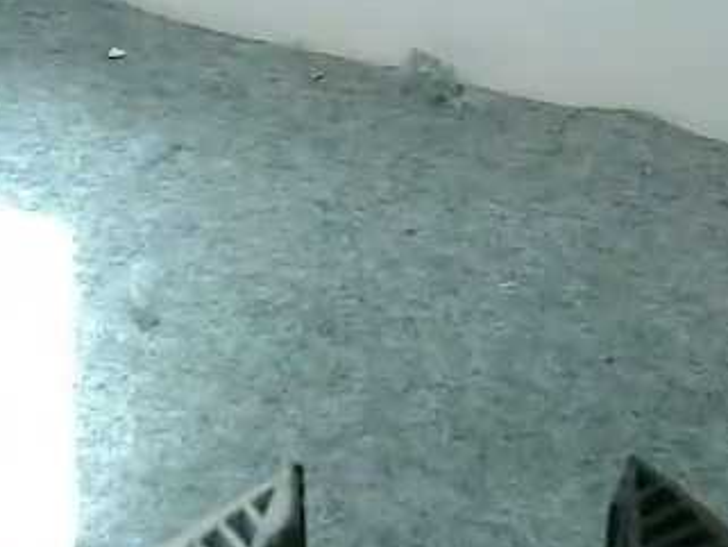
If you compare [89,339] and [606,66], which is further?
[606,66]

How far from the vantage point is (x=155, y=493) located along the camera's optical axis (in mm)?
315

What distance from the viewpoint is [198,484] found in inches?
12.47

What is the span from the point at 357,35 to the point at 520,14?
0.317ft

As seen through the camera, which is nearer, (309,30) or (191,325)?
(191,325)

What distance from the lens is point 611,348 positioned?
1.225ft

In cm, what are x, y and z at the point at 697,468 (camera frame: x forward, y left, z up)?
(33.3, -11.1, -6.5)

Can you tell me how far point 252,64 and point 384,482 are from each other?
286 mm

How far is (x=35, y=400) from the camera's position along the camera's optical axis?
1.144ft

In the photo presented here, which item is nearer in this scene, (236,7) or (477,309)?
(477,309)

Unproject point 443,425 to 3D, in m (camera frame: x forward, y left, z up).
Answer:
(0.340, -0.027, -0.051)

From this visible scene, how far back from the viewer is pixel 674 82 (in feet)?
1.71

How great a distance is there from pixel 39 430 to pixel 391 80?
26.9 cm

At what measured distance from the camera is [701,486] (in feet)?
1.07

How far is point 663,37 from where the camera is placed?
512mm

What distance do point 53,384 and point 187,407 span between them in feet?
0.16

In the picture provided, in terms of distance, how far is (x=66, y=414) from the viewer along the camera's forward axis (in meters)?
0.34

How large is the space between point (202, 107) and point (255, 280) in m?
0.14

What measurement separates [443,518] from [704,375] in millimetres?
120

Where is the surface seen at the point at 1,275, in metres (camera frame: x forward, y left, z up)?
(0.402, 0.139, -0.001)

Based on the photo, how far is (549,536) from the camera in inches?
12.08
